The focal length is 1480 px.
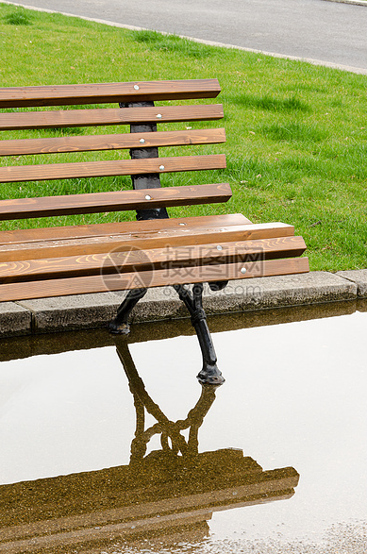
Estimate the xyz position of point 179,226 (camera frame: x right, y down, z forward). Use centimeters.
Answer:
(-2, -22, 666)

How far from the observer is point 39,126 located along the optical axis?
6849 millimetres

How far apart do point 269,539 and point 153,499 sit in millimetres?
497

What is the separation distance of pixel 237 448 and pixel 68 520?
98cm

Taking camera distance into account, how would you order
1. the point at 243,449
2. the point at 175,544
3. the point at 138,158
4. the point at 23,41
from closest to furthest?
the point at 175,544
the point at 243,449
the point at 138,158
the point at 23,41

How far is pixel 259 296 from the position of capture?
7727 millimetres

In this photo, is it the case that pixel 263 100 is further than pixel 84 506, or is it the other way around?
pixel 263 100

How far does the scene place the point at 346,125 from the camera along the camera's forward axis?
13121 mm

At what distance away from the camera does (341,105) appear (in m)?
14.4

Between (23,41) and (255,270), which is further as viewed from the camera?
(23,41)

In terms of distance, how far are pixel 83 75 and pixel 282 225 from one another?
9.09m

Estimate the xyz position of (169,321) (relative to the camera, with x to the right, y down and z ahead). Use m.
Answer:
(-0.07, 0.22, 7.52)

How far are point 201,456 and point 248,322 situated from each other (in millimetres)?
2380

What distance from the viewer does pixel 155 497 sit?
4709mm

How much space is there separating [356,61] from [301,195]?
10276 millimetres

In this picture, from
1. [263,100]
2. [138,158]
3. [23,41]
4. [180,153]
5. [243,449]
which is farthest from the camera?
[23,41]

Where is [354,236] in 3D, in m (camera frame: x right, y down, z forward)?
(1.05, -0.25, 9.15)

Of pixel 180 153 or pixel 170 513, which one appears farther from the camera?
pixel 180 153

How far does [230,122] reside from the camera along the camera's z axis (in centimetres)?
1300

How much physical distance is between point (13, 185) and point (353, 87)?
6.72m

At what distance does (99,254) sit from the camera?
5.36 m

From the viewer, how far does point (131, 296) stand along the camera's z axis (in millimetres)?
6805

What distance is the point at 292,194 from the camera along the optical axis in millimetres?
10303
